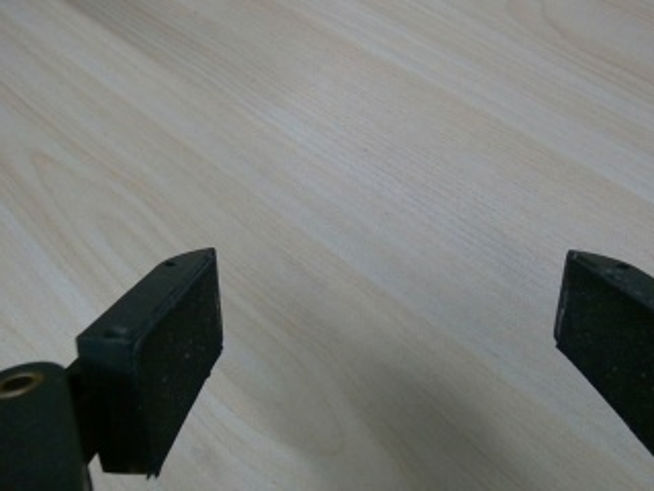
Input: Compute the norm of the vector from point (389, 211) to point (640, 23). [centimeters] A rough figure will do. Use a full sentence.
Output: The distance from point (389, 211) to point (640, 23) is 13 centimeters.
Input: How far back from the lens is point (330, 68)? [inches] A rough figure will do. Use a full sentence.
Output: In this image, the depth of point (330, 68) is roughly 7 inches.
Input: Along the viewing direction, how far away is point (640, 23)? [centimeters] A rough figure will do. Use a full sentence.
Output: Measured from the camera, point (640, 23) is 18 centimeters away.
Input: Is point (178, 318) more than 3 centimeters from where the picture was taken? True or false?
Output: true
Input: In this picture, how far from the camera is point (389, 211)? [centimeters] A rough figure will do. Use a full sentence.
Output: From the viewpoint of this photo, point (389, 211) is 16 centimeters away.
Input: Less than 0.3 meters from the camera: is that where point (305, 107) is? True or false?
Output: true
